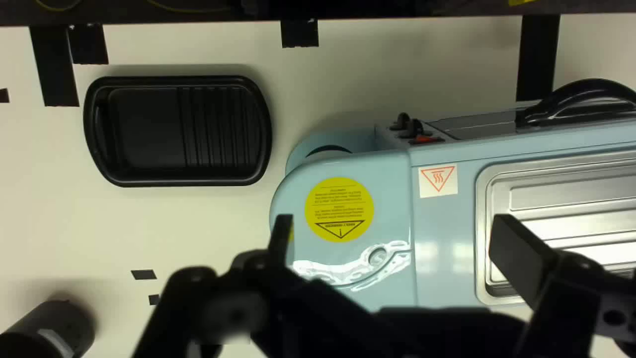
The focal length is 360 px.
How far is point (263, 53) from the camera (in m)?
0.506
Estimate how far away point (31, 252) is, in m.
0.605
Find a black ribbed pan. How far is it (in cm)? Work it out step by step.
Position in the image: (178, 132)
Opposite edges: (84, 132), (271, 130)
Size in the image = √((271 − 84)² + (132 − 130)²) = 187 px
Real size ≈ 26.5 cm
Distance = focal length × real size / size in the image = 360 × 26.5 / 187 = 51.0 cm
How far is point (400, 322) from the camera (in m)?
0.091
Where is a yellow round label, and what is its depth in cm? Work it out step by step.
Position in the image: (339, 209)
Opposite edges: (304, 209), (374, 209)
Size in the image = 374 − 304 = 70 px
Real size ≈ 6.5 cm
Distance = focal length × real size / size in the image = 360 × 6.5 / 70 = 33.4 cm
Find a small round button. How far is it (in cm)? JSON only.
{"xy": [377, 256], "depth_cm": 35.5}
